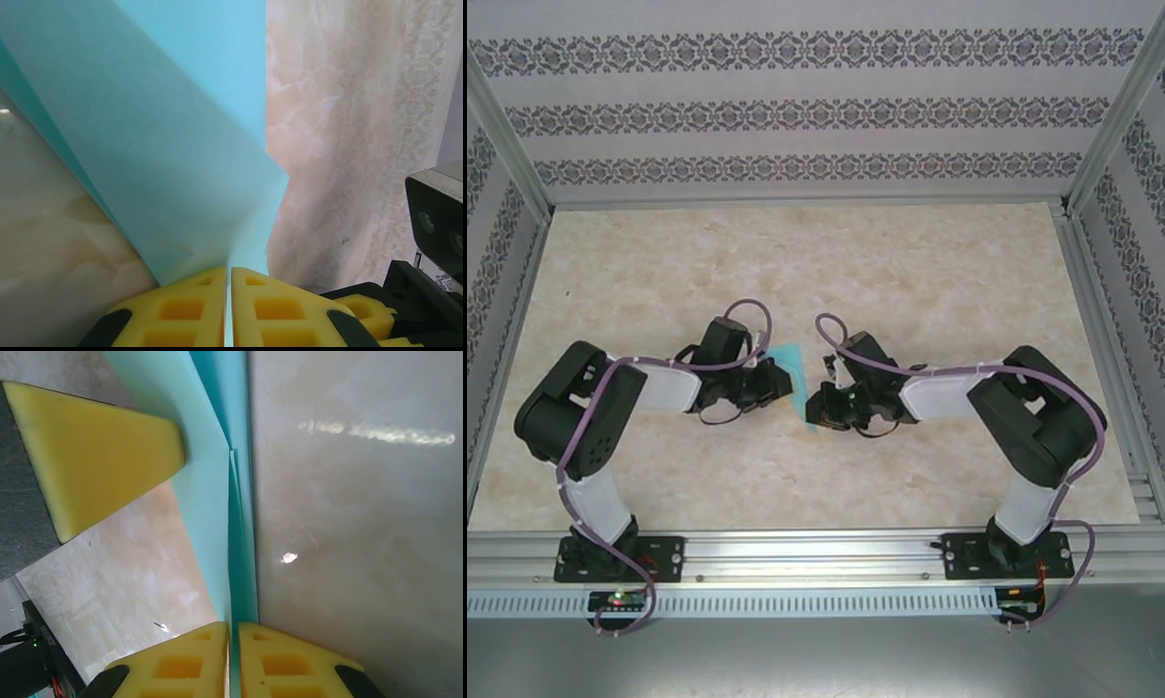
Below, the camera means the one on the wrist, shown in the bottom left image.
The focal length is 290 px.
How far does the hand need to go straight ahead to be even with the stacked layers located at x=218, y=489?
0.010m
